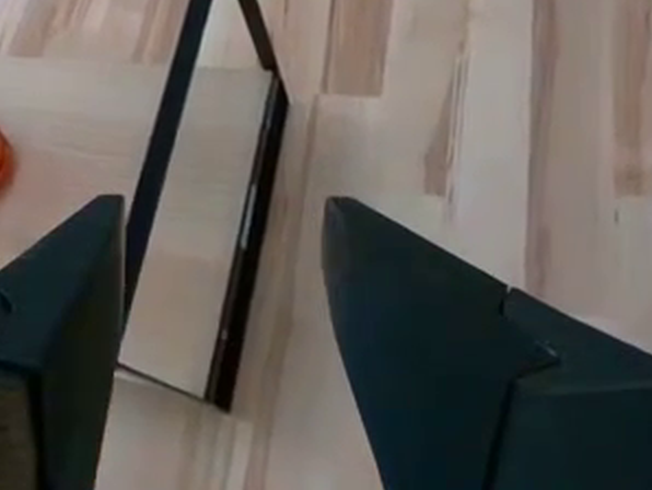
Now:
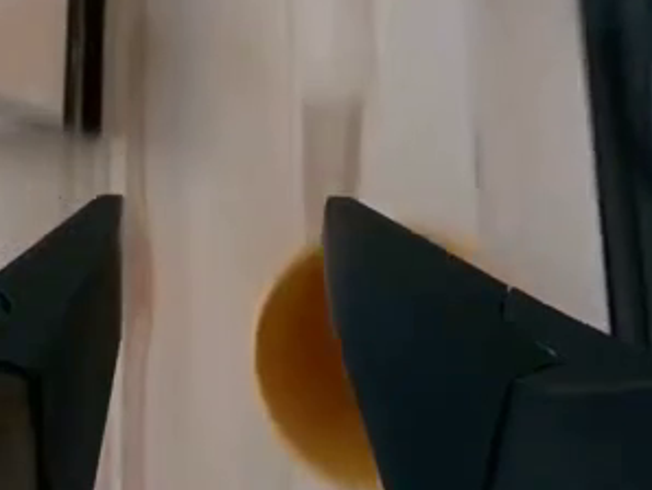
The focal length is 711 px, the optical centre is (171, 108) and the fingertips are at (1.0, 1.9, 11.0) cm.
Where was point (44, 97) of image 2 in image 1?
[187, 371]
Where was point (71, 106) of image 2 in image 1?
[209, 385]
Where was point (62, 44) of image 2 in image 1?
[213, 323]
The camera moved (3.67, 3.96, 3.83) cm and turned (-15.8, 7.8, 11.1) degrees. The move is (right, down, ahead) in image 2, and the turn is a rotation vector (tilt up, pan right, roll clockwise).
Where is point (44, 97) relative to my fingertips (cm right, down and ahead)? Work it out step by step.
Same point in image 1: (187, 371)
Lens distortion: small
Corrected for the turn = (187, 371) rotated by (15.8, -7.8, -11.1) degrees = (121, 167)
Parallax in x = 121 - 44 = 77 px
Pixels from centre = 121 - 171 = -50 px
Depth = (focal length × move right - pixels from centre × move ahead) / parallax = (711 × 3.67 - (-50) × 3.83) / 77 = (2609.37 - (-191.5)) / 77 = 2800.87 / 77 = 36.4 cm
Right of the camera = (x - centre x) × depth / focal length = (44 - 171) × 36.4 / 711 = -6.5 cm
Down from the camera = (y - centre y) × depth / focal length = (97 - 108) × 36.4 / 711 = -0.6 cm
From the fingertips = (right, down, depth) - fingertips = (-6.5, -0.6, 36.4) - (1.0, 1.9, 11.0) = (-7.5, -2.5, 25.4) cm
If I closed now, would that point be between the fingertips? no
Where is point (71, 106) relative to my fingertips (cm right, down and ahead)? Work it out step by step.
Same point in image 1: (209, 385)
Lens distortion: small
Corrected for the turn = (209, 385) rotated by (15.8, -7.8, -11.1) degrees = (144, 174)
Parallax in x = 144 - 71 = 73 px
Pixels from centre = 144 - 171 = -27 px
Depth = (focal length × move right - pixels from centre × move ahead) / parallax = (711 × 3.67 - (-27) × 3.83) / 73 = (2609.37 - (-103.41)) / 73 = 2712.78 / 73 = 37.2 cm
Right of the camera = (x - centre x) × depth / focal length = (71 - 171) × 37.2 / 711 = -5.2 cm
Down from the camera = (y - centre y) × depth / focal length = (106 - 108) × 37.2 / 711 = -0.1 cm
From the fingertips = (right, down, depth) - fingertips = (-5.2, -0.1, 37.2) - (1.0, 1.9, 11.0) = (-6.2, -2.0, 26.2) cm
If I closed now, would that point be between the fingertips? no
